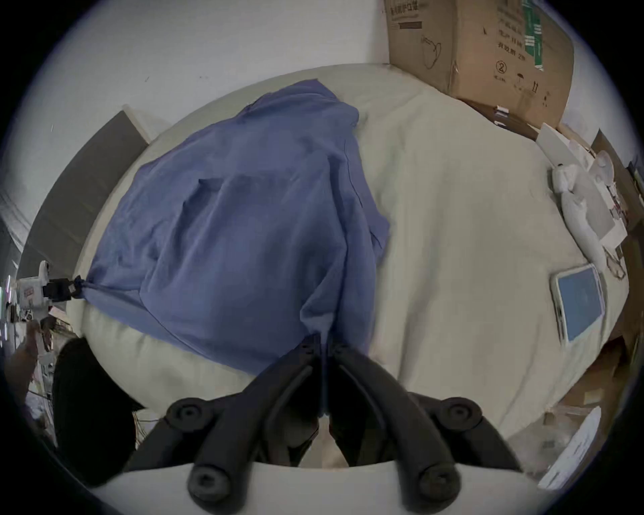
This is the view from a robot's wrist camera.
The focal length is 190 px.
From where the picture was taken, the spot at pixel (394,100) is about 0.270 m away.
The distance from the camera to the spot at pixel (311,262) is 0.152 m.
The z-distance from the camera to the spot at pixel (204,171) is 0.232 m.
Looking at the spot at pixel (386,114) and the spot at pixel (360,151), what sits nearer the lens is the spot at pixel (360,151).
